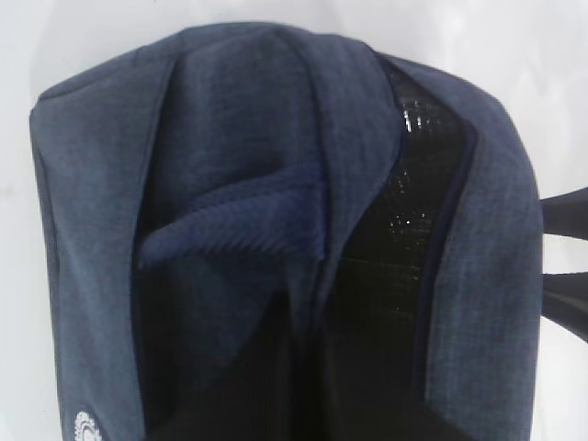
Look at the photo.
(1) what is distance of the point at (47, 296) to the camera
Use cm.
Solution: 25.4
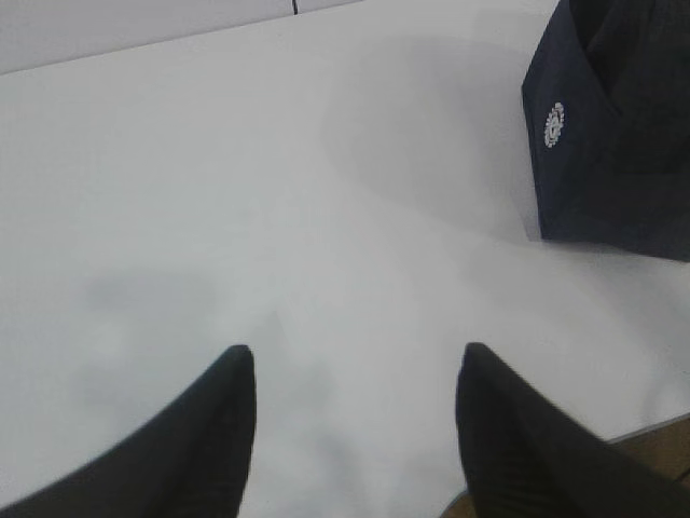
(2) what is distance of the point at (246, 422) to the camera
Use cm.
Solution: 11.0
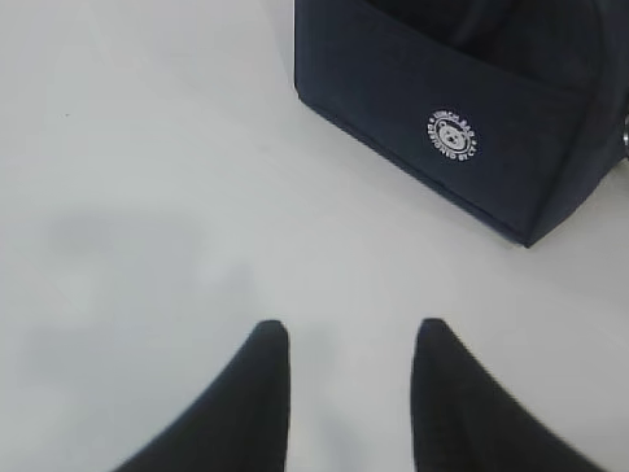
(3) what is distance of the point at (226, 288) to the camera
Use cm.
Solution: 39.9
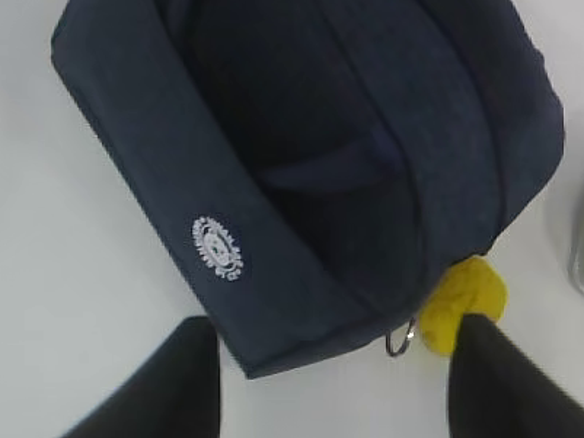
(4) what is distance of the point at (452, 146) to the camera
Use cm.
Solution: 25.1
